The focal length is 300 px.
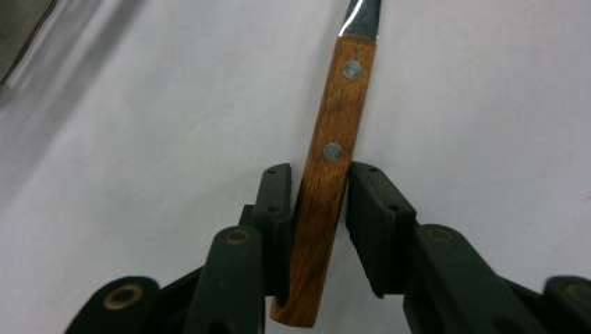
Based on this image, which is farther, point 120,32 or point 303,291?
point 120,32

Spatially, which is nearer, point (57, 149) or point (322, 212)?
point (322, 212)

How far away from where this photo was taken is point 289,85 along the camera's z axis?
0.357ft

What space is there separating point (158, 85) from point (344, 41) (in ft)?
0.22

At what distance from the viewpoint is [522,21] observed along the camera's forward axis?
107 millimetres

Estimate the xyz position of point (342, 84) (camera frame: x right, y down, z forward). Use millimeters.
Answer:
(14, -24, 89)

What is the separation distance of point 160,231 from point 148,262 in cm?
1.2

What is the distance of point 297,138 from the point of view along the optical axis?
0.359 feet

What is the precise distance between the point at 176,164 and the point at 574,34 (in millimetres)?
150

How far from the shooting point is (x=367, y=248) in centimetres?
7.9

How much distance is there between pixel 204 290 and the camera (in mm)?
51

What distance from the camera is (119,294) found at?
53mm

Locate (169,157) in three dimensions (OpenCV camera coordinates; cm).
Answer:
(-4.6, -0.3, 11.0)

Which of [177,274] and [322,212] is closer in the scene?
[322,212]

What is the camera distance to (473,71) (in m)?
0.11

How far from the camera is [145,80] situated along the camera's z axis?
0.360 ft

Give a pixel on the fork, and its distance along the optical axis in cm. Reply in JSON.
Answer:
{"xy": [331, 173], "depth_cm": 8.9}

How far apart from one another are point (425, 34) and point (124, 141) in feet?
0.38
